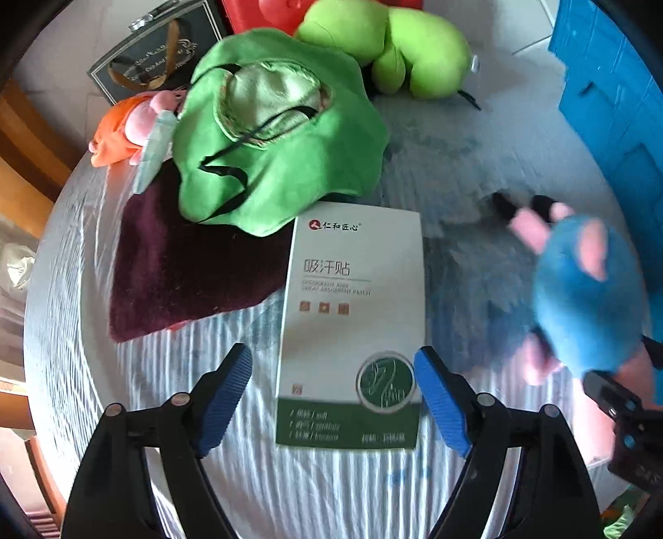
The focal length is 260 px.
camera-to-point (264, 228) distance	15 cm.
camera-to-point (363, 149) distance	15 cm.
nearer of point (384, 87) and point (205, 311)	Point (205, 311).
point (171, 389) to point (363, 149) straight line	22 cm.
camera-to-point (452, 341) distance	14 cm.
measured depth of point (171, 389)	15 cm.
